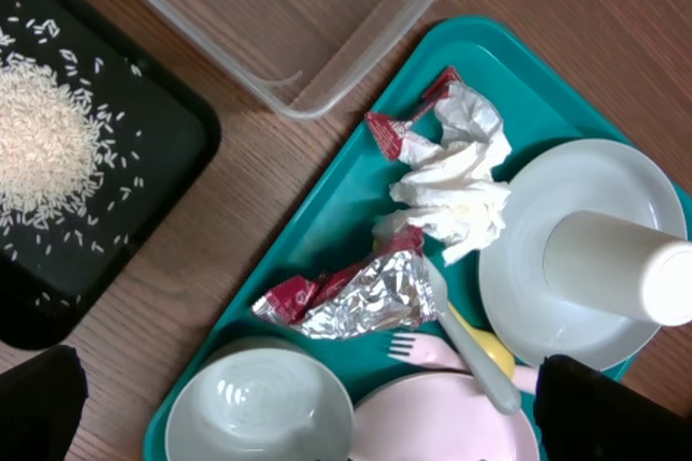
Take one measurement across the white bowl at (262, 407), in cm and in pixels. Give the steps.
Real size: about 12.0 cm
Edge pixels: (175, 402), (350, 402)
Size in the image = 350 - 175 = 175 px
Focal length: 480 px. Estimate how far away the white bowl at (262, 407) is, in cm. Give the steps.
Distance = focal length * real size / size in the image = 480 * 12.0 / 175 = 32.9 cm
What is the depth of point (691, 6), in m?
0.389
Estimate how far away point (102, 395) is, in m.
0.332
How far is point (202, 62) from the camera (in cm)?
32.3
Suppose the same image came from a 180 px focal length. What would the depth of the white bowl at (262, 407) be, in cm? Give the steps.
Distance = focal length * real size / size in the image = 180 * 12.0 / 175 = 12.3 cm
